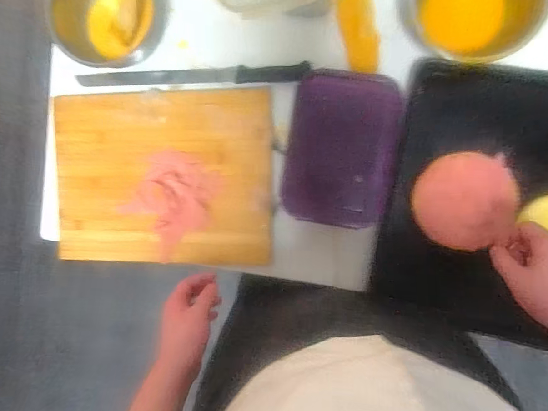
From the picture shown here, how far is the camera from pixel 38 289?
1.75m

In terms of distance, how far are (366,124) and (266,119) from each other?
0.18 metres

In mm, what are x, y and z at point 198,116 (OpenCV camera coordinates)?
(-128, -151, 605)

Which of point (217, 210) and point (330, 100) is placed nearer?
point (330, 100)

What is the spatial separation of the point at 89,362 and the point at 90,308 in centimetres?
36.0

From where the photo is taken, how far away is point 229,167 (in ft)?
2.01

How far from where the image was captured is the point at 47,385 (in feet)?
5.96

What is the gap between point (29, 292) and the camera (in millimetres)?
1727

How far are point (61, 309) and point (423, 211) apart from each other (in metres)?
1.83

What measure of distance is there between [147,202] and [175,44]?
28.6cm

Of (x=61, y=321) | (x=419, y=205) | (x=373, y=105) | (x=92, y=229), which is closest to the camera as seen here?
(x=373, y=105)

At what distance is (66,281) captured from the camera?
172.1 centimetres

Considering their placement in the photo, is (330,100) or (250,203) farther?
(250,203)

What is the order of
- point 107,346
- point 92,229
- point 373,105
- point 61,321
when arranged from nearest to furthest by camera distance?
point 373,105
point 92,229
point 61,321
point 107,346

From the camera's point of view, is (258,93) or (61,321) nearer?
(258,93)

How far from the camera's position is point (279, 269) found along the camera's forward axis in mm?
638

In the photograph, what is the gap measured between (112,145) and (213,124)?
7.62 inches

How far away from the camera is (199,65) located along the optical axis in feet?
2.12

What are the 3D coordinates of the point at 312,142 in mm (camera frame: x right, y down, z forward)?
(55, -91, 524)

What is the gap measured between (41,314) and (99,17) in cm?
167.5

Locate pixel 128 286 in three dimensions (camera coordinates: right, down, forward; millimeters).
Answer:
(-801, 446, 1947)

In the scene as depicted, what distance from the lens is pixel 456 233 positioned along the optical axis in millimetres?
568

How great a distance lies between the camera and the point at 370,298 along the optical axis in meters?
0.60
